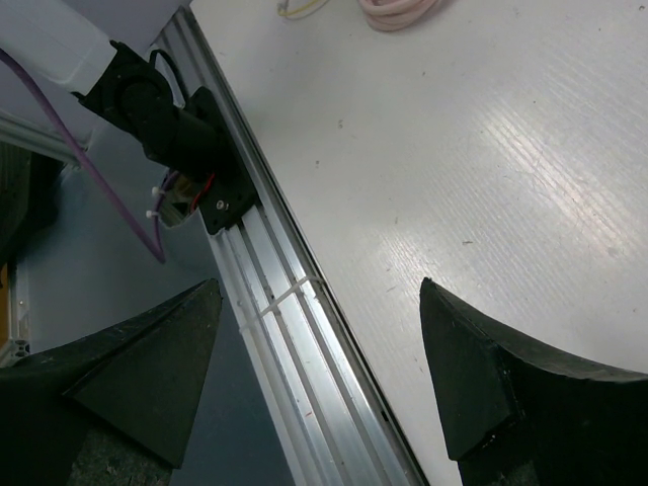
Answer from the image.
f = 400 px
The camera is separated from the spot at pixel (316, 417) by 31cm.
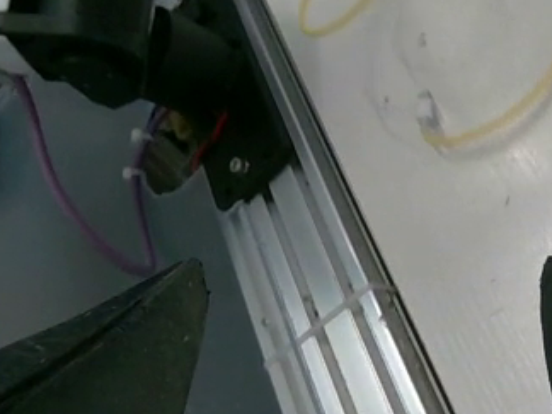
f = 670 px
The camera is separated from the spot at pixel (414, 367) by 34cm.
